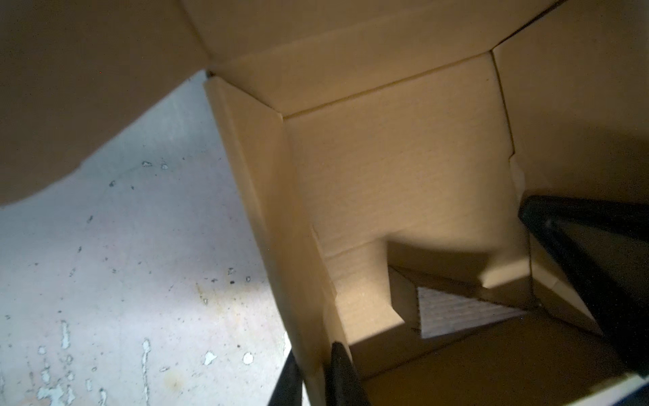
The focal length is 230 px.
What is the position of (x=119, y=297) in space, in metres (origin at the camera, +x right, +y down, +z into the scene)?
(-0.115, 0.041, 0.133)

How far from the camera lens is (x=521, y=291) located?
5.48 inches

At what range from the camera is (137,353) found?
138 mm

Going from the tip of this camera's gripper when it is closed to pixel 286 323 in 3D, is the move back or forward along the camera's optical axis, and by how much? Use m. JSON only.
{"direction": "back", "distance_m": 0.025}

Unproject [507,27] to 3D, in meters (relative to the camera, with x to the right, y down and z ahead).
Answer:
(0.085, -0.081, 0.101)

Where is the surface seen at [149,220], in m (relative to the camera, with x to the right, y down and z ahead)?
(-0.093, -0.001, 0.128)

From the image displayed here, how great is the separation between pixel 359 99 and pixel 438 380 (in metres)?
0.151

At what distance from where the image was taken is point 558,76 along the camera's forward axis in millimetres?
99

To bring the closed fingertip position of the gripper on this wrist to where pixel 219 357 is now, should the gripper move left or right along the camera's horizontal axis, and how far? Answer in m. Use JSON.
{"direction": "left", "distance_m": 0.058}

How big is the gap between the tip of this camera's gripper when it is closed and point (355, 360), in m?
0.057

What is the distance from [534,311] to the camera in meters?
0.138

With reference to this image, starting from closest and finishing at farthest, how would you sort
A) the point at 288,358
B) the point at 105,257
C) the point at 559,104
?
1. the point at 288,358
2. the point at 559,104
3. the point at 105,257

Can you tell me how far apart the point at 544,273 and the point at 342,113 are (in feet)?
0.461

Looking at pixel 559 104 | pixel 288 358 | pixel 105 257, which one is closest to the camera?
pixel 288 358

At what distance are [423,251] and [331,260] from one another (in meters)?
0.055

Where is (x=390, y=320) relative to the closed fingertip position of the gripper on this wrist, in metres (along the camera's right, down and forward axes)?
(0.046, 0.005, 0.043)

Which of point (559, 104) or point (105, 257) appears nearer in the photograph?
point (559, 104)

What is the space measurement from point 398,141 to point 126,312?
183 mm

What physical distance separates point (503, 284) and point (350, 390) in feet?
0.419

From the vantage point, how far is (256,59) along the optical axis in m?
0.069

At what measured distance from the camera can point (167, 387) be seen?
0.142m

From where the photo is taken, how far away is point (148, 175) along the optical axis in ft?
0.410

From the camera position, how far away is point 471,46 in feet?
0.362

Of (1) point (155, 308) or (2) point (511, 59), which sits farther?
(1) point (155, 308)

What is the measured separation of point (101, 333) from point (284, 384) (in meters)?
0.135

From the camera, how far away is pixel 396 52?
94 millimetres
